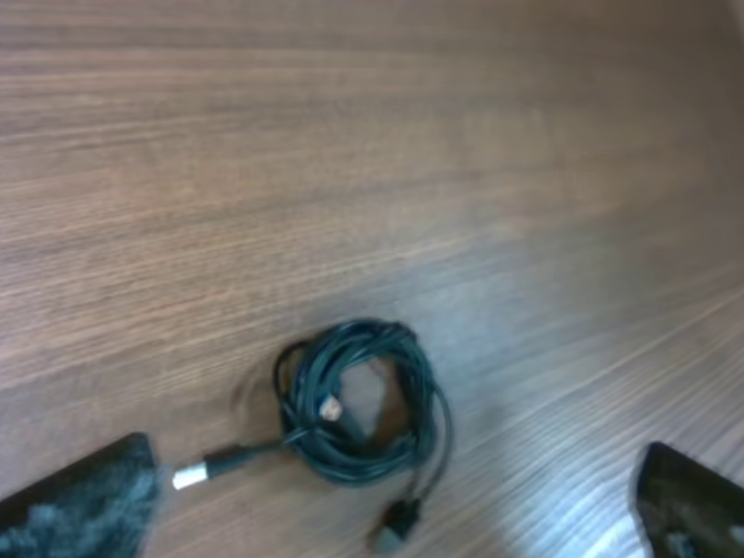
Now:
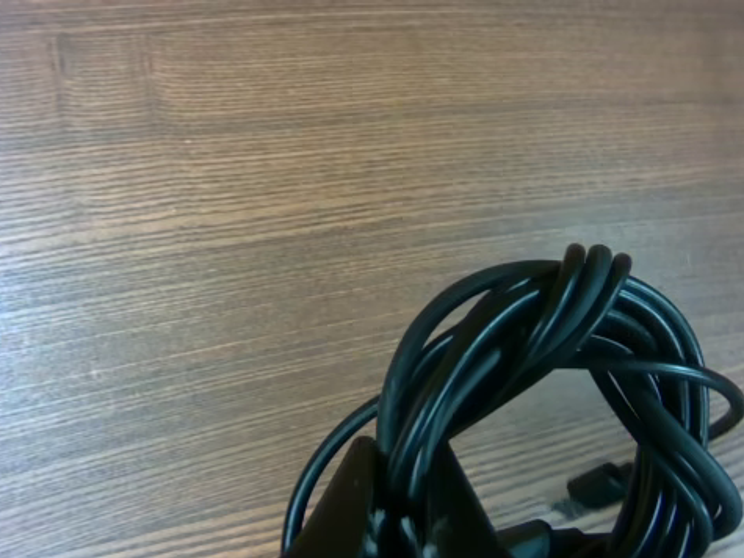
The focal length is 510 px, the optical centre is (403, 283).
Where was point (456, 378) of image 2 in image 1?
on the gripper
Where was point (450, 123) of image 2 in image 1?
[198, 233]
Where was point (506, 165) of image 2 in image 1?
[266, 266]
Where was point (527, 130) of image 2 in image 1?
[283, 229]
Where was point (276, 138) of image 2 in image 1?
out of view
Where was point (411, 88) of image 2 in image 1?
[148, 203]
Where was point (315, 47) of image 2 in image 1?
[23, 172]
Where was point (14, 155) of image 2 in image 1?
out of view
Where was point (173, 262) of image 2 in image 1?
out of view
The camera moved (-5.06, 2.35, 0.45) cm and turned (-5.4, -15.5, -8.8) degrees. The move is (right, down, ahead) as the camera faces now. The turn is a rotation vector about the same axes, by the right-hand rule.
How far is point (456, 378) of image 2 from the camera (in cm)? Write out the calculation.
Same point in image 1: it moves with the camera, so can't triangulate
Depth: about 9.1 cm
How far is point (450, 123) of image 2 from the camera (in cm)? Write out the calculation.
Same point in image 1: (198, 233)
Lens distortion: small
With the camera's turn undone = (198, 233) rotated by (5.4, 15.5, 8.8) degrees = (356, 169)
Parallax in x = 356 - 450 = -94 px
Pixels from centre = 356 - 403 = -47 px
Depth = (focal length * move right - pixels from centre * move ahead) / parallax = (510 * (-5.06) - (-47) * 0.45) / (-94) = (-2580.6 - (-21.15)) / (-94) = -2559.45 / (-94) = 27.2 cm
